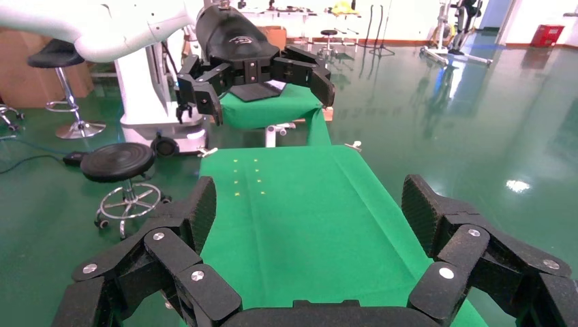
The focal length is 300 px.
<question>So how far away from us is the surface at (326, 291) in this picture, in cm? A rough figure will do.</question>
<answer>61 cm.</answer>
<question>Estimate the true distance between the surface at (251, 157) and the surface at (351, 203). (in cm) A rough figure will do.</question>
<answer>39 cm.</answer>
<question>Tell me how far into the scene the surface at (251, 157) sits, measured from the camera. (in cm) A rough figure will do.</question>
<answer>103 cm.</answer>
